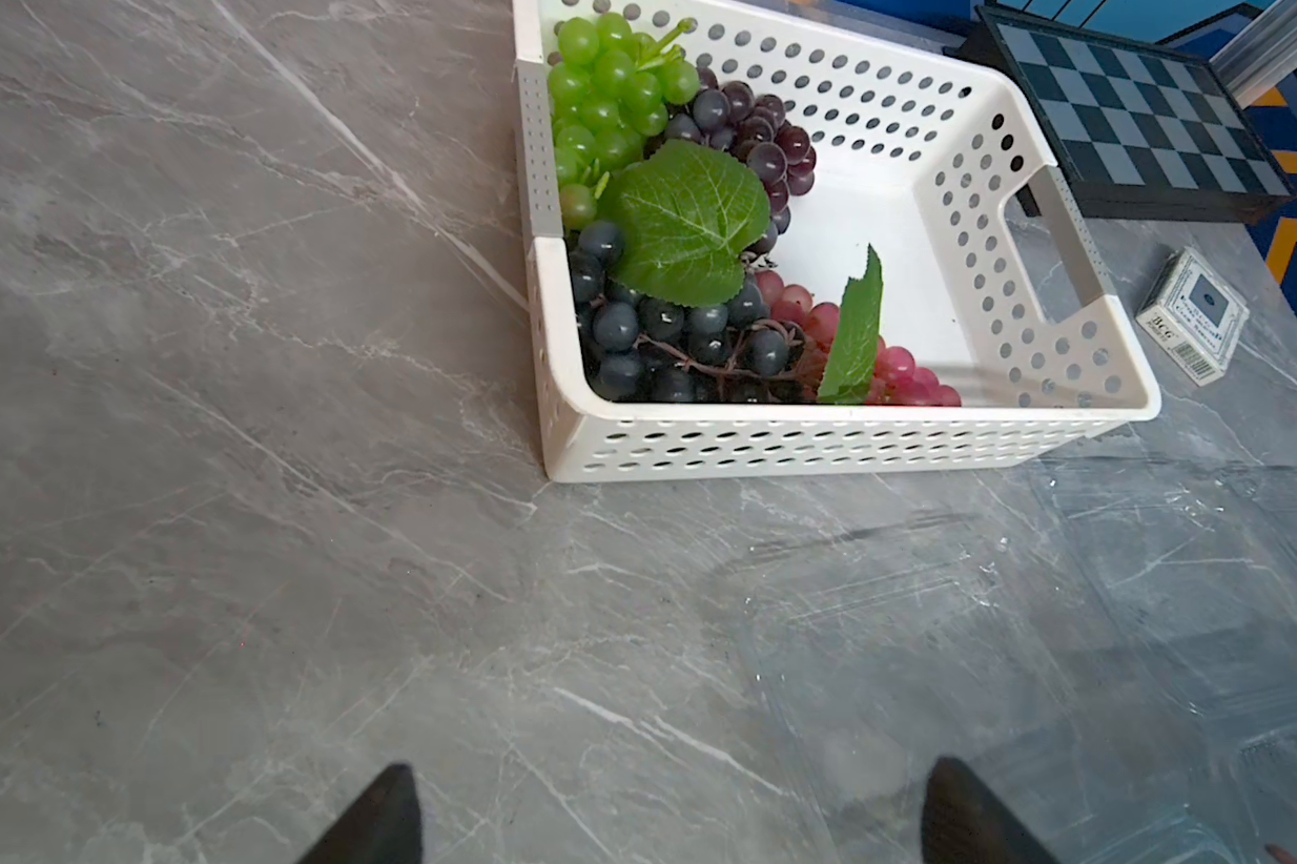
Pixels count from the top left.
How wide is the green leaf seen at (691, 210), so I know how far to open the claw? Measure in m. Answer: 0.062 m
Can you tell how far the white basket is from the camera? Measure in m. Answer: 0.434 m
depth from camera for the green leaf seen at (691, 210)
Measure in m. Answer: 0.296 m
